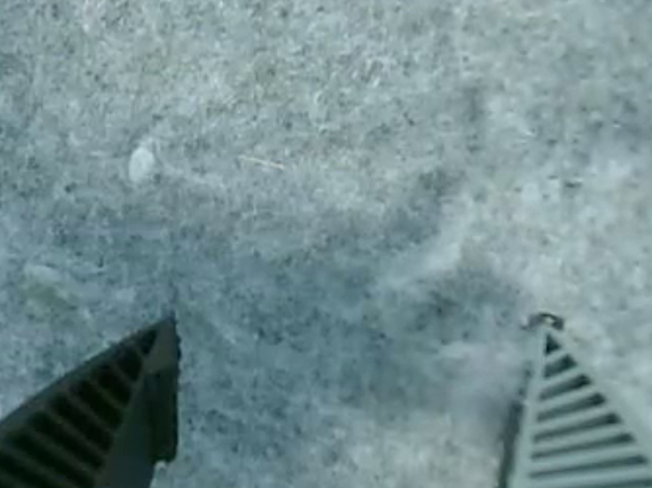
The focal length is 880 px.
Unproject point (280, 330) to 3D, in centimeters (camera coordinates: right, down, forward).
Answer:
(-0.7, 1.4, 14.1)

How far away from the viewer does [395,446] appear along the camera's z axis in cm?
13.8

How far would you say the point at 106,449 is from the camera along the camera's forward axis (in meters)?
0.10

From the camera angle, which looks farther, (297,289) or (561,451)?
(297,289)

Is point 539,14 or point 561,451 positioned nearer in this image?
point 561,451

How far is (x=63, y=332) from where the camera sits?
5.65 inches

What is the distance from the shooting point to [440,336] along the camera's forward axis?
138 millimetres

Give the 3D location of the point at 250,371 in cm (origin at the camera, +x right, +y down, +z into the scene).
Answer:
(-1.2, 2.0, 14.0)

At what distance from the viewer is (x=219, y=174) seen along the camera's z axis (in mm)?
143

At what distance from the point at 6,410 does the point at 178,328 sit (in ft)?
0.11

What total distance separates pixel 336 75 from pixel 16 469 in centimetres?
8.0

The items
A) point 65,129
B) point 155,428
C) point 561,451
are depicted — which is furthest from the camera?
point 65,129

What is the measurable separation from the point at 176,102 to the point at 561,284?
6.7 centimetres

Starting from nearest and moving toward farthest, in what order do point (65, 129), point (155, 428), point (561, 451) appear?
point (561, 451) < point (155, 428) < point (65, 129)

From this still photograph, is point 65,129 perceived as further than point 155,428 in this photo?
Yes

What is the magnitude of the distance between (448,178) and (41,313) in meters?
0.07

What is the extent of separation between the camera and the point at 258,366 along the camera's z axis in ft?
0.46

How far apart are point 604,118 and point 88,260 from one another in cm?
8.4

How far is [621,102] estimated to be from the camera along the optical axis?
0.14 m

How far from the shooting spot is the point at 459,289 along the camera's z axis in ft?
0.46

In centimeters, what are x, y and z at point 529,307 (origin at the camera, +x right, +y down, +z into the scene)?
(3.0, 0.9, 13.7)

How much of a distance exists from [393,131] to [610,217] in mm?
34

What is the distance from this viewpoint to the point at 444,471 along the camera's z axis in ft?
0.45
